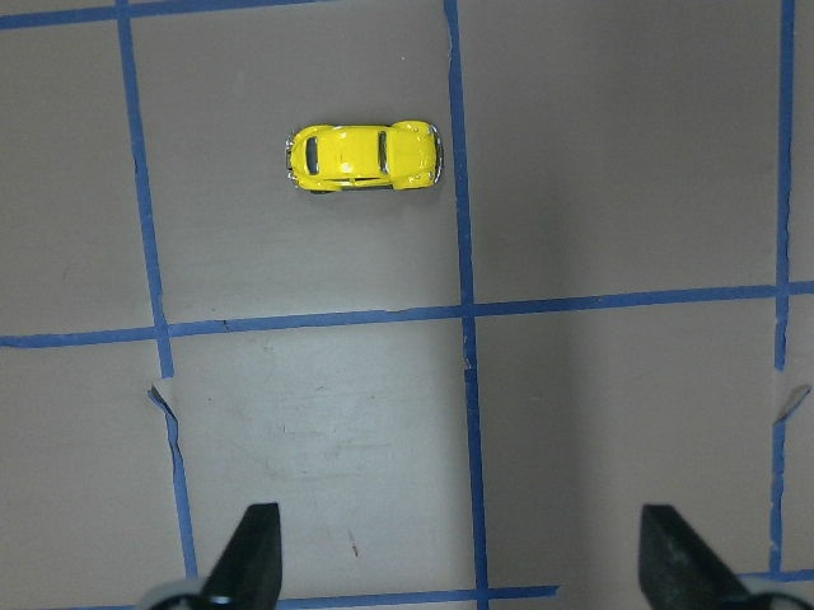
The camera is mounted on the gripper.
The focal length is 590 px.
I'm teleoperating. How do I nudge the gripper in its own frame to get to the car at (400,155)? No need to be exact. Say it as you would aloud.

two centimetres to the left; thirteen centimetres up; twenty-seven centimetres forward

